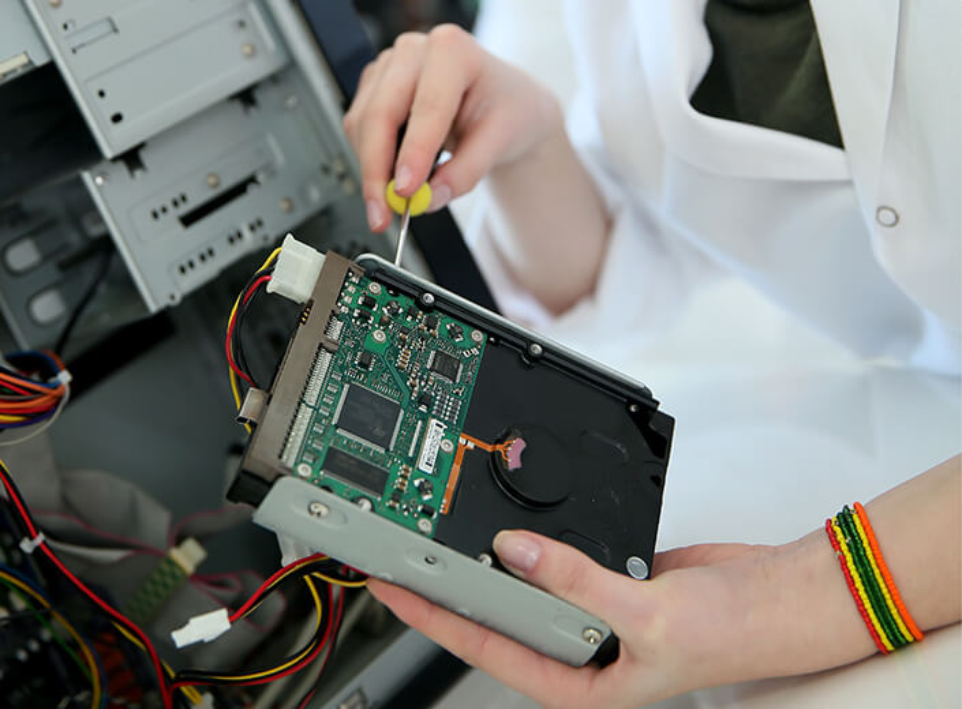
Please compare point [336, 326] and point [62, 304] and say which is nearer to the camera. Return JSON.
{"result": "point [336, 326]"}

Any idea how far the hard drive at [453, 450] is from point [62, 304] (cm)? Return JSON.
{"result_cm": 22.2}

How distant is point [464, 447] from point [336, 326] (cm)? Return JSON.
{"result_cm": 6.0}

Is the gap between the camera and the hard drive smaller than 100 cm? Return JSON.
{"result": true}

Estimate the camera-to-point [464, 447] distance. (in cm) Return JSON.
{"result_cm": 43.5}

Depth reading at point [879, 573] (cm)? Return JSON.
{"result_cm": 40.8}

